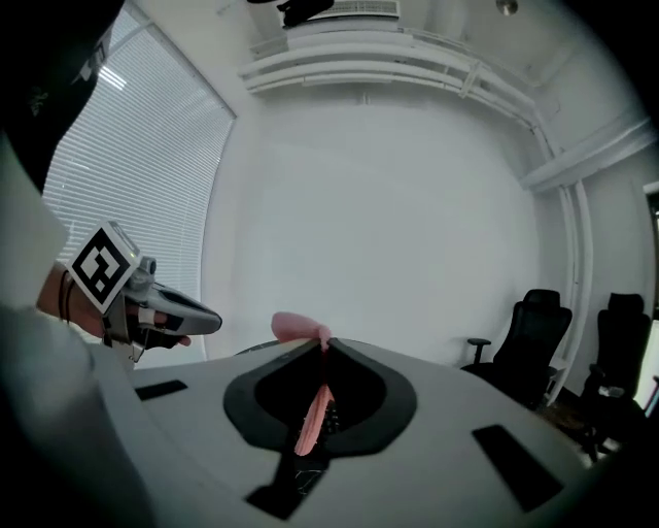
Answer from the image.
Does the spot at pixel (288, 363) appear closer to the camera than the spot at pixel (256, 160) in this picture? Answer in JSON.
=> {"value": true}
how far apart the spot at pixel (341, 333) and the spot at pixel (256, 160)
[cm] Round it. Answer in JSON.
=> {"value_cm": 163}
How much farther into the scene does the spot at pixel (257, 201) lie than the spot at pixel (378, 246), in cm? Round it. Answer in JSON.
=> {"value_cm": 17}
How much distance separates the camera from the spot at pixel (369, 299), in cm? Round it. Answer in JSON.
=> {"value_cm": 101}
Estimate the distance from the camera to the spot at pixel (340, 244). [cm] Round it. Answer in JSON.
=> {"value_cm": 106}
I'd like the distance from the camera to the spot at pixel (341, 333). [cm] Round it. Answer in JSON.
=> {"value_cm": 103}
